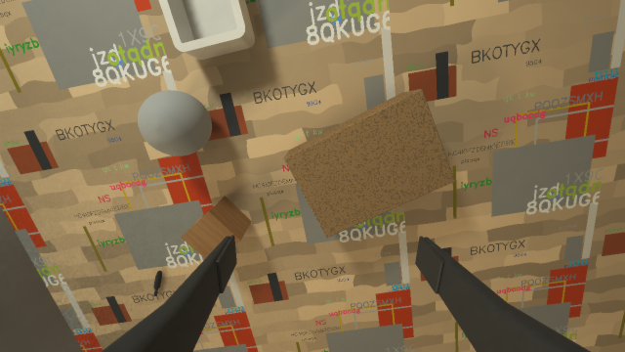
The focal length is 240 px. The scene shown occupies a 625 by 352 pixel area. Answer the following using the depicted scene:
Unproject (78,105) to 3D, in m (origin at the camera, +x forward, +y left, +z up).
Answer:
(0.241, 0.240, 0.073)

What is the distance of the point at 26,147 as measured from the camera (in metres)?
0.253

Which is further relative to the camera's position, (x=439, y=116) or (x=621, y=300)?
(x=621, y=300)

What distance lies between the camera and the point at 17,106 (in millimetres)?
242

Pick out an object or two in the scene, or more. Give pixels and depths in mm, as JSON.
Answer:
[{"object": "ball", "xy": [174, 122], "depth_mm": 190}, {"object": "plug", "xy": [157, 282], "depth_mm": 290}, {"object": "box", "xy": [371, 162], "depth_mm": 207}, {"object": "cube", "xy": [217, 227], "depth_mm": 230}]

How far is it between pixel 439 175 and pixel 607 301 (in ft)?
1.058

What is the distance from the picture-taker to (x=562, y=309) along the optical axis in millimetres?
304

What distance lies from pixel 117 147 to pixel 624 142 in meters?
0.536

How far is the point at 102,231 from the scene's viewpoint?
11.01 inches

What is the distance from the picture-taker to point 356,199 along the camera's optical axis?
216 mm

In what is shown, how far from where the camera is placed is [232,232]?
233 mm

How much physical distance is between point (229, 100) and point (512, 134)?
0.967 feet

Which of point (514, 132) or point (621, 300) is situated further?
point (621, 300)

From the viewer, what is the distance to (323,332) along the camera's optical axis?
31.8cm

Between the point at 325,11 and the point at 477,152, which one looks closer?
the point at 325,11

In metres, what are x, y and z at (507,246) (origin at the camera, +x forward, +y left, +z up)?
(0.281, -0.232, -0.084)

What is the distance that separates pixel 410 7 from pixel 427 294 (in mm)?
322

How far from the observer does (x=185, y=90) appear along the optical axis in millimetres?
236
